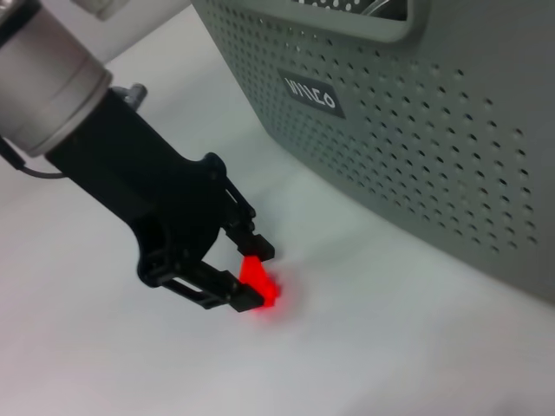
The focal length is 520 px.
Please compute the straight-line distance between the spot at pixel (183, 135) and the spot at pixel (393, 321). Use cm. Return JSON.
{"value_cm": 30.5}
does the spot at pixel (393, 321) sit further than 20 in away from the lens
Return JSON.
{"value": false}
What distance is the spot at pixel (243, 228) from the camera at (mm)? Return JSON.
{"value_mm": 327}
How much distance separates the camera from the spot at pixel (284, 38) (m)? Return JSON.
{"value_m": 0.260}
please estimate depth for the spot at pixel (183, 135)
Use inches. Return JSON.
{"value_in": 20.1}
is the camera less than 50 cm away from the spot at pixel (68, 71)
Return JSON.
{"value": true}
